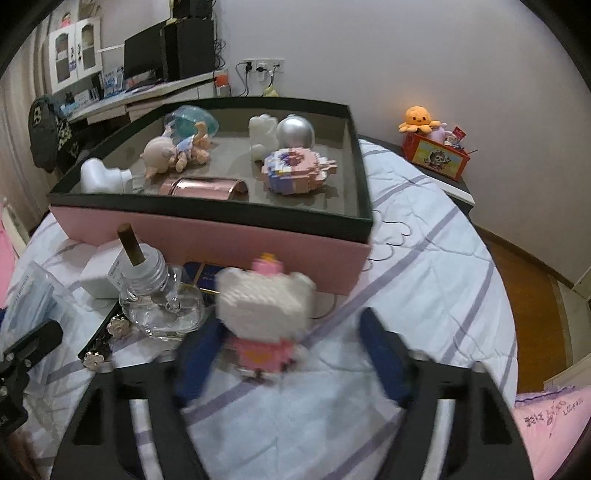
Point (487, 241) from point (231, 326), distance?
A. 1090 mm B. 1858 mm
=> B. 1858 mm
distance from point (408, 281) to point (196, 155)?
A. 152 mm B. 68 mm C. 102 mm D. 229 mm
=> D. 229 mm
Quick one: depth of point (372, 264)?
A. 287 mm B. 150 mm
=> B. 150 mm
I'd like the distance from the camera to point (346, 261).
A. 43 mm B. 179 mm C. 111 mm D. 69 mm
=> C. 111 mm
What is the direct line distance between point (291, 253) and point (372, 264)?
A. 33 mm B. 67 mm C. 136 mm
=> B. 67 mm
